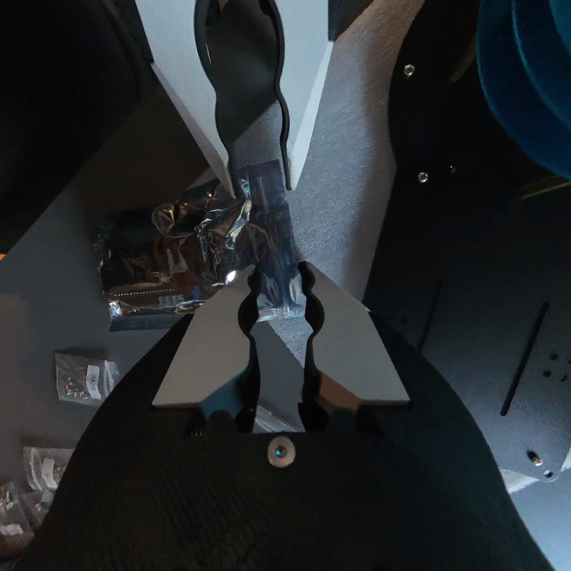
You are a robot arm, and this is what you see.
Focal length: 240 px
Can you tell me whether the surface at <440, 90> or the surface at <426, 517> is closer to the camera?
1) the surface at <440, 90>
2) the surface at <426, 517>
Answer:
2) the surface at <426, 517>
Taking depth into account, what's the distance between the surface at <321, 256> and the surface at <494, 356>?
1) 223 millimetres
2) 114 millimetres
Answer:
2) 114 millimetres
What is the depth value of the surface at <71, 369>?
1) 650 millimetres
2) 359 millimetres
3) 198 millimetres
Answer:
3) 198 millimetres
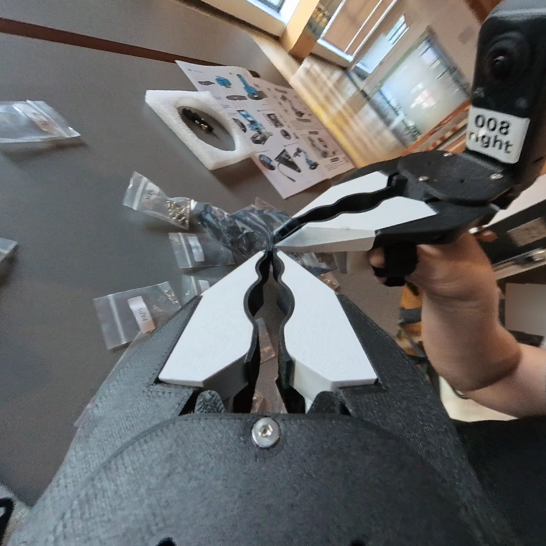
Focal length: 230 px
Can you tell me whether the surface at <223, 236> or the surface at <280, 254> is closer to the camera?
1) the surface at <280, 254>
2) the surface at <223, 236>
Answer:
1) the surface at <280, 254>
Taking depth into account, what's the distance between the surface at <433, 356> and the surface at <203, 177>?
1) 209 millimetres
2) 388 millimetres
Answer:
2) 388 millimetres
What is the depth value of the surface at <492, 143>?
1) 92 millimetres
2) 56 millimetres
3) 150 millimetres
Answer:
3) 150 millimetres
